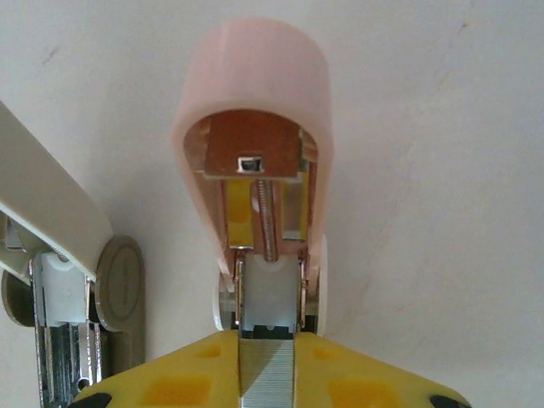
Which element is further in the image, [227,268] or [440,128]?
[440,128]

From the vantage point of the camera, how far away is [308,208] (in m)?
0.073

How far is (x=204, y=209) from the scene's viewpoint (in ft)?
0.213

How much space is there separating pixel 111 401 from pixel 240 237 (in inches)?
1.49

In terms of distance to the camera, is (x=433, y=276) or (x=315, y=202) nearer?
(x=315, y=202)

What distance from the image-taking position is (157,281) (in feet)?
0.388

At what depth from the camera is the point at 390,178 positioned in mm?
114

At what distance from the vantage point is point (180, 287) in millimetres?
118

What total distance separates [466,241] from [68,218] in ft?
0.339

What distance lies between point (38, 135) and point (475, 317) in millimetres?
143

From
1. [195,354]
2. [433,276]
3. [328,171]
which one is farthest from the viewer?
[433,276]

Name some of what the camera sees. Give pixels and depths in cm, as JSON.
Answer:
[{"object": "grey ribbed staples", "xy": [266, 367], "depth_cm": 9.3}, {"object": "white stapler", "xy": [6, 203], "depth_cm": 6.4}, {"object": "pale pink stapler", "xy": [257, 84], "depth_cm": 4.8}]

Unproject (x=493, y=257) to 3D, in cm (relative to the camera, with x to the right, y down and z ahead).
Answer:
(6.3, 1.5, 11.1)

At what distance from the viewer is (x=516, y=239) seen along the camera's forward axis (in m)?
0.111

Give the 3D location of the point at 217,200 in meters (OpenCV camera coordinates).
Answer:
(-0.010, -0.001, 0.069)

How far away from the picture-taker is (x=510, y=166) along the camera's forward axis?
4.39 inches

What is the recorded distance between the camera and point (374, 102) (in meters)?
0.114

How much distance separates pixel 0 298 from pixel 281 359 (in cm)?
9.4
